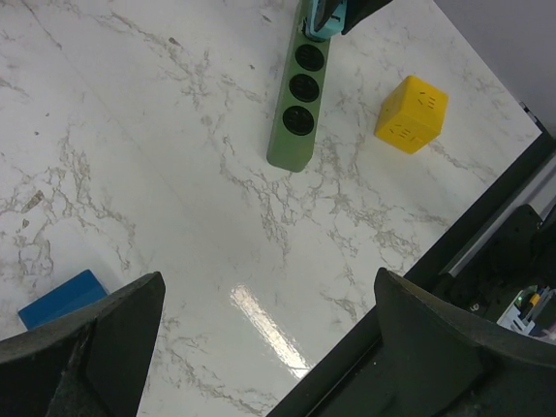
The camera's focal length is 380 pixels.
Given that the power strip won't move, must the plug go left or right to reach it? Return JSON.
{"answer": "right"}
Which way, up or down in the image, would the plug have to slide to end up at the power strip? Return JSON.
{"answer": "up"}
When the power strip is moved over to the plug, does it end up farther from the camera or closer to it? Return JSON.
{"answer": "closer"}
